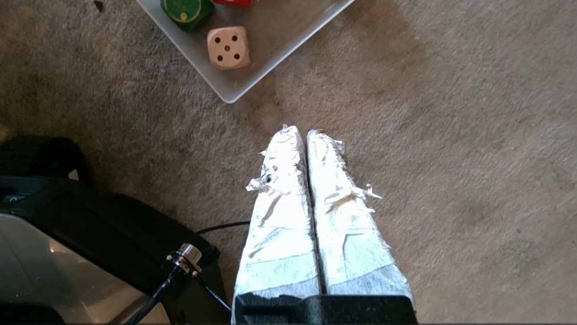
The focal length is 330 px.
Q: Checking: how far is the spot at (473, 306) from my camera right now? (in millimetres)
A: 640 millimetres
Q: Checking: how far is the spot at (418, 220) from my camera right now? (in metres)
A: 0.560 metres
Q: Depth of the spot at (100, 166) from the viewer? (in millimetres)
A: 510 millimetres
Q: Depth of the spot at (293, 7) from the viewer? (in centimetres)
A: 44.2 centimetres
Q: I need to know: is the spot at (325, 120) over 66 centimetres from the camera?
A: no
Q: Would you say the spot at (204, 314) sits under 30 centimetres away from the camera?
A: no
